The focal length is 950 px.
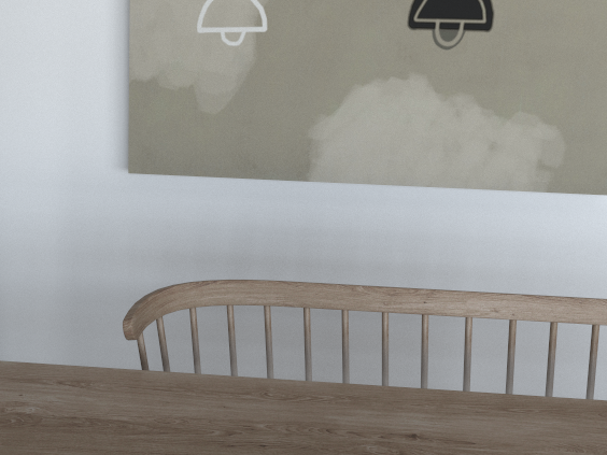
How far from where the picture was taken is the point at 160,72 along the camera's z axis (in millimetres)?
2512

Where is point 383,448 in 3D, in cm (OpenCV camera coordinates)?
(12, 35, 157)

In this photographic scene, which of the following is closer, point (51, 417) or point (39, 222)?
point (51, 417)

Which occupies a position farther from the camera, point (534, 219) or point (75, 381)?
point (534, 219)

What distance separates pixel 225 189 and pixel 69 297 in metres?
0.58

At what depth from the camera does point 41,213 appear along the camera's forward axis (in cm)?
270

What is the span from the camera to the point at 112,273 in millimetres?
2780

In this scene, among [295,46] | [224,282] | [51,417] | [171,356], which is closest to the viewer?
[51,417]

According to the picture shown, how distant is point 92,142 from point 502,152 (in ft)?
3.66

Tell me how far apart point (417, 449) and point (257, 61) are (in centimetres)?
126

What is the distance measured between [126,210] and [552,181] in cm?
117

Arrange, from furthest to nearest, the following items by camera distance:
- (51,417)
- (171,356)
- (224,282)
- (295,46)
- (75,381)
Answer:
1. (171,356)
2. (295,46)
3. (224,282)
4. (75,381)
5. (51,417)

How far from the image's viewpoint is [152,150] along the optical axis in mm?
2589

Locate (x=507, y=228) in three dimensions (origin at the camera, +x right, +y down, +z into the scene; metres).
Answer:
(0.56, 0.00, 2.78)

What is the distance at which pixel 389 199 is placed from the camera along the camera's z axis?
2733 mm

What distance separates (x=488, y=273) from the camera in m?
2.83

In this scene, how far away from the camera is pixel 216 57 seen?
2504 mm

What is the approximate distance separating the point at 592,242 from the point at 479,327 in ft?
1.28

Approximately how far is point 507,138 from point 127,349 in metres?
1.25

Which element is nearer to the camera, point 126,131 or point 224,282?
point 224,282

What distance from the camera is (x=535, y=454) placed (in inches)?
62.9

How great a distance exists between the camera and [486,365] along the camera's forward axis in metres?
2.93

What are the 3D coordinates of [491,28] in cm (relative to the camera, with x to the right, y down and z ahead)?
(47, -51, 251)
